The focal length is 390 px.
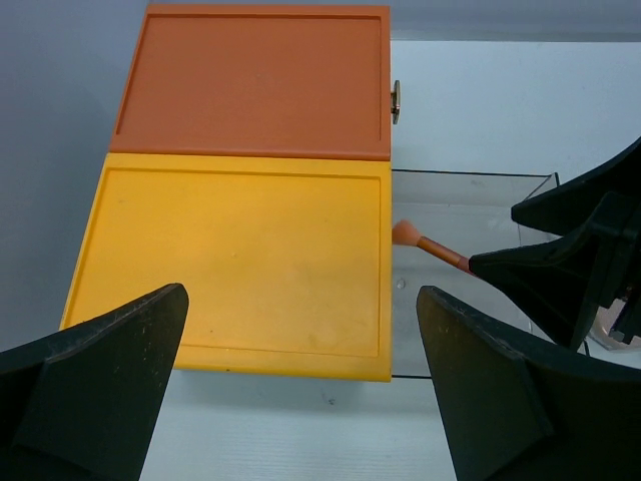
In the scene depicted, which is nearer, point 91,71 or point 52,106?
point 52,106

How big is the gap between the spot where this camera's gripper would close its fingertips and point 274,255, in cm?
13.7

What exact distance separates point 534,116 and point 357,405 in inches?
19.04

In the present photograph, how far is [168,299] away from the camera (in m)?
0.131

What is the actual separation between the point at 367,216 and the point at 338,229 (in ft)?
0.078

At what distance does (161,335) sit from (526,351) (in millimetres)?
104

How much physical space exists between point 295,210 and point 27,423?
23.6cm

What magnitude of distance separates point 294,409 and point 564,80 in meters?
0.619

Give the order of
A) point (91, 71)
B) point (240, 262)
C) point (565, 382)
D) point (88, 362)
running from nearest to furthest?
point (565, 382) < point (88, 362) < point (240, 262) < point (91, 71)

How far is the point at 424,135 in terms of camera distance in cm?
57.6

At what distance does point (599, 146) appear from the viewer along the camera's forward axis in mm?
554

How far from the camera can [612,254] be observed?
0.523 feet

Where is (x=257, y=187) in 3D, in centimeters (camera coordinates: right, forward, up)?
(-4.5, 30.2, 4.5)

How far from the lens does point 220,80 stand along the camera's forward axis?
338mm

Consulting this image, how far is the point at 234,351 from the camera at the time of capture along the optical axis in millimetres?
259

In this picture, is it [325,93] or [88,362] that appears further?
[325,93]

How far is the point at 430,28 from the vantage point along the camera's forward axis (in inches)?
25.78

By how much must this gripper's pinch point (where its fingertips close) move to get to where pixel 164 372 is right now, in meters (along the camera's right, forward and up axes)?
(-0.045, -0.020, -0.025)

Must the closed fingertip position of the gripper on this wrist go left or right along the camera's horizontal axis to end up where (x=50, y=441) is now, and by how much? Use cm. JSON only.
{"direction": "left", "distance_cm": 4.5}

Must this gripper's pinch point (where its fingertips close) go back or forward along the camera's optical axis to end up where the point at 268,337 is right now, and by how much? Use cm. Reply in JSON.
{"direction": "forward", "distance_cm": 11.4}

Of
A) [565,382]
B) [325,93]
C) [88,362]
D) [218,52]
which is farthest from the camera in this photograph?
[218,52]

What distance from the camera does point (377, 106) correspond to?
319 mm

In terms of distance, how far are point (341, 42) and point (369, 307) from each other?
23.5 centimetres

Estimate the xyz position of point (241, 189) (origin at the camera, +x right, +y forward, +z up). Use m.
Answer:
(-0.057, 0.302, 0.044)

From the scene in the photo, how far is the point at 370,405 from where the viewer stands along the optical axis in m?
0.459

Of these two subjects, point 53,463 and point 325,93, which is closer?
point 53,463

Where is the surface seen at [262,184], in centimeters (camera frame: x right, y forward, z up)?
(-4.1, 30.3, 4.8)
